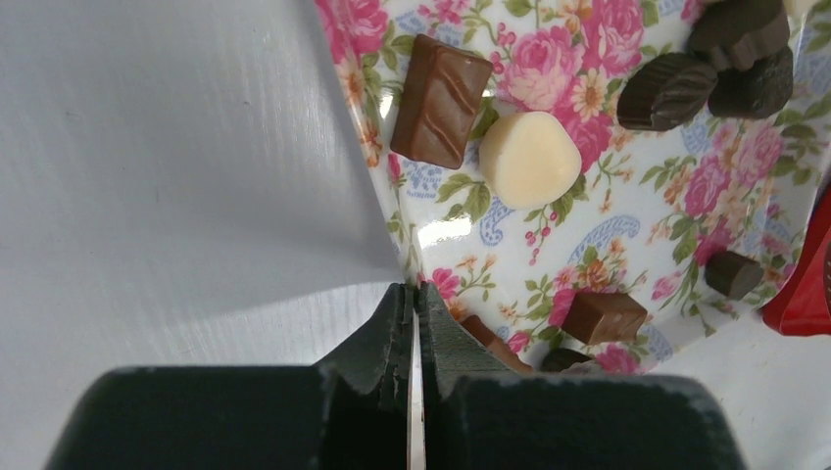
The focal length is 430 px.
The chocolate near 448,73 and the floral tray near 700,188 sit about 15 centimeters from each other.
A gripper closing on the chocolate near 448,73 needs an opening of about 2 centimeters.
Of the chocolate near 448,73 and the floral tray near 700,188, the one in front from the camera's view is the chocolate.
